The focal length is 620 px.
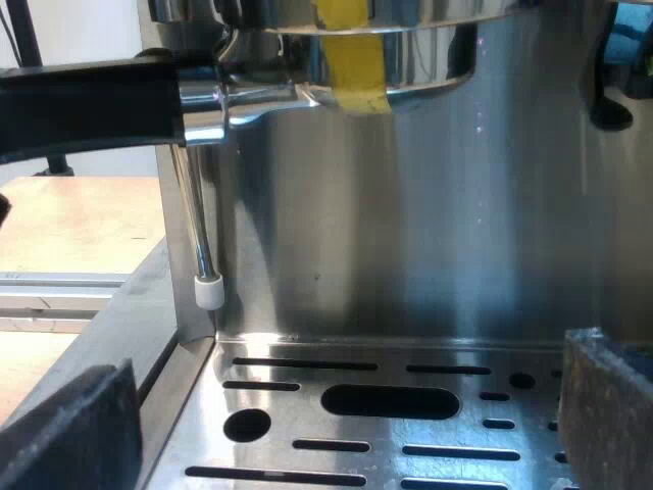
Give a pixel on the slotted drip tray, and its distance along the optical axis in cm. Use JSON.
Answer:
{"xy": [286, 403], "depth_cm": 26.0}

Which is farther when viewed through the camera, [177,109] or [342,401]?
[342,401]

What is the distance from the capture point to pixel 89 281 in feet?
1.377

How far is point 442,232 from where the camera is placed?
0.871 ft

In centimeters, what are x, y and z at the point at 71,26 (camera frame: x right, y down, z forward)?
(-37.4, -32.7, 89.2)

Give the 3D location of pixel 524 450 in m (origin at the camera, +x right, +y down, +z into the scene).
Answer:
(0.070, 0.072, 0.231)

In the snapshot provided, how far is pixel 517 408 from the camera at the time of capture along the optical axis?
0.251 m

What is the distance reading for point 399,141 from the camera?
0.820ft

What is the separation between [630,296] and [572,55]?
0.106 meters

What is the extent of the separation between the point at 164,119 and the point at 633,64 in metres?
0.153

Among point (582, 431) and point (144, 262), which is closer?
point (582, 431)

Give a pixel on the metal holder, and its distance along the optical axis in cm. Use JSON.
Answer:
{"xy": [255, 97], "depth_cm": 20.1}

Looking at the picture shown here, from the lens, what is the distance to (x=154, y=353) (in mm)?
306

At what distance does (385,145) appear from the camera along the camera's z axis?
9.90 inches

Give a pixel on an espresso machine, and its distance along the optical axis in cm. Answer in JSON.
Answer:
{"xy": [408, 204], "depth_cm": 26.2}

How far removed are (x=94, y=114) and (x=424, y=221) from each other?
0.138 metres

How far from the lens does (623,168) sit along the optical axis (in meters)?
0.245

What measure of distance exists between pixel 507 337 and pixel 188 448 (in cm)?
14.7

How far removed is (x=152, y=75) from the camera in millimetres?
186

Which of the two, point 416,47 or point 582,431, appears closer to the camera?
point 582,431
